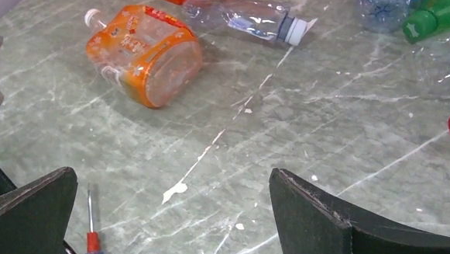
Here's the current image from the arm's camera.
Is the robot hand farther right than the bottle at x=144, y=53? Answer: Yep
If the gripper moves 40 centimetres forward, will its fingertips overshoot the bottle? Answer: Yep
